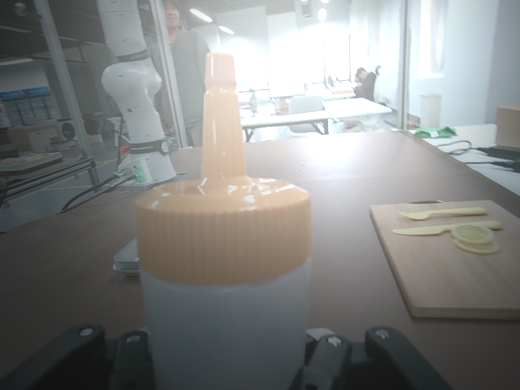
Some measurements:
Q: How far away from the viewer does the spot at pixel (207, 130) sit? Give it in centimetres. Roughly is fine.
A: 10 cm
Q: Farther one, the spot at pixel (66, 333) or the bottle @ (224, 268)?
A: the spot at pixel (66, 333)
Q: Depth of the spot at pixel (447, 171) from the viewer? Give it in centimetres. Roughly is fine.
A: 89 cm
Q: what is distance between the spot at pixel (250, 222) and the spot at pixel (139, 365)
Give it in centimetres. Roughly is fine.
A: 6 cm
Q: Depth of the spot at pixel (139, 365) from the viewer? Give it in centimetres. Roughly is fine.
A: 10 cm
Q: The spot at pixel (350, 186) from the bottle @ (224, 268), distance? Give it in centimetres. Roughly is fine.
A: 82 cm
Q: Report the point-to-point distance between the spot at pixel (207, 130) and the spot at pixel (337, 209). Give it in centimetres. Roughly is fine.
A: 65 cm
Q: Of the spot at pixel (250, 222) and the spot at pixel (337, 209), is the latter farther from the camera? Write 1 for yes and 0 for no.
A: 1
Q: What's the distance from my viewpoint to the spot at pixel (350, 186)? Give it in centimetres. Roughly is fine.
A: 86 cm
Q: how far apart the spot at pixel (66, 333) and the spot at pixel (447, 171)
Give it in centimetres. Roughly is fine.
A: 100 cm
